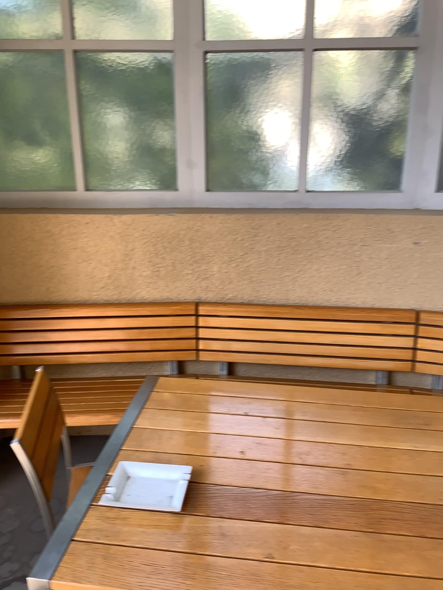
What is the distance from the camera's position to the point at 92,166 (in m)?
2.50

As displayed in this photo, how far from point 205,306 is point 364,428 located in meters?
1.16

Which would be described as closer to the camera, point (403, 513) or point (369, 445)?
point (403, 513)

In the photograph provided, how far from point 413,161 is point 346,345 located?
0.95m

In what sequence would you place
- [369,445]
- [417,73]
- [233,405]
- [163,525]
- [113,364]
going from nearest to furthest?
1. [163,525]
2. [369,445]
3. [233,405]
4. [417,73]
5. [113,364]

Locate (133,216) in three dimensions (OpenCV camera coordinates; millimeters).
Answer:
(-426, -353, 2412)

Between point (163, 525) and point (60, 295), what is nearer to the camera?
point (163, 525)

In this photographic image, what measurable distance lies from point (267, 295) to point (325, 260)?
337mm

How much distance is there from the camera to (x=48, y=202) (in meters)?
2.40

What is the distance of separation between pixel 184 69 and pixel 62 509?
2096 millimetres

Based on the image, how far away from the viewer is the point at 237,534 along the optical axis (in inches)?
43.7

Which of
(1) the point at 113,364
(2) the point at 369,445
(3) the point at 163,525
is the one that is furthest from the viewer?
(1) the point at 113,364

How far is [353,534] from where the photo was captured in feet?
3.64

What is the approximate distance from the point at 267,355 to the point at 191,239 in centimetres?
70

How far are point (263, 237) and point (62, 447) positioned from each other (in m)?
1.50

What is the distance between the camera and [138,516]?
1.16m

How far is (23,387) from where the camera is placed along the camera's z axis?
8.09 feet

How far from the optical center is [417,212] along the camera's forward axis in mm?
2346

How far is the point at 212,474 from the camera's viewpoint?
1305 millimetres

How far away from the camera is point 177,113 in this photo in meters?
2.43

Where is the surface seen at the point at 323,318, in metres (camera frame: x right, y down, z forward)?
(0.50, 0.15, 2.42)

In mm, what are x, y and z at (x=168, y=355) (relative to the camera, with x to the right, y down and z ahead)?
(-272, 346, 2561)

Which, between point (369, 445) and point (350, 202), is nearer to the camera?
point (369, 445)
